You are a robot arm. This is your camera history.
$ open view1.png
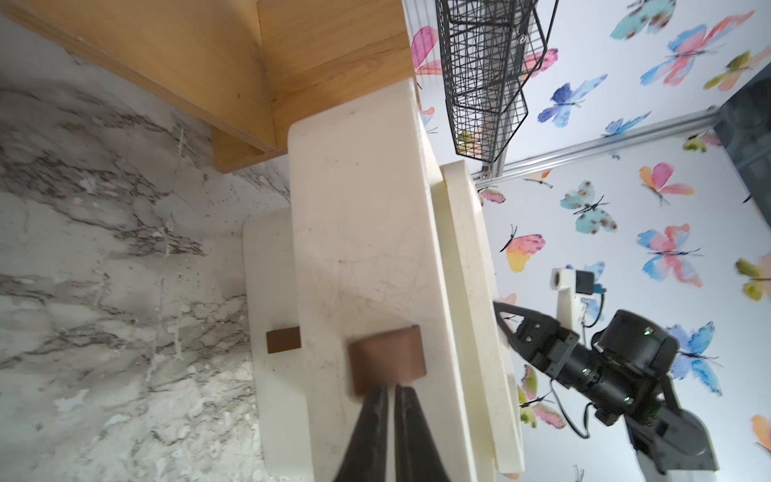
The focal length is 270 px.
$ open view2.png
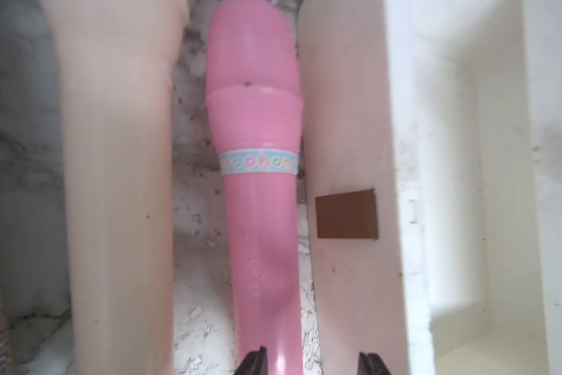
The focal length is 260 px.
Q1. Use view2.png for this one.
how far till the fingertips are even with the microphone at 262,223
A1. about 3.3 cm

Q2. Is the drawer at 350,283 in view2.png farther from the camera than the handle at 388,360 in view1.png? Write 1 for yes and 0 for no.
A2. 1

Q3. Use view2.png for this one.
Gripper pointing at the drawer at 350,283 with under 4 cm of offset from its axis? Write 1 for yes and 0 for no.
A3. 1

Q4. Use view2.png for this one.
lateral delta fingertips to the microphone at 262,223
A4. left: 2.1 cm

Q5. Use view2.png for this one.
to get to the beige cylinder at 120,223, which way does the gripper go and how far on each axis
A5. left: 6.6 cm, up: 4.7 cm, forward: 1.6 cm

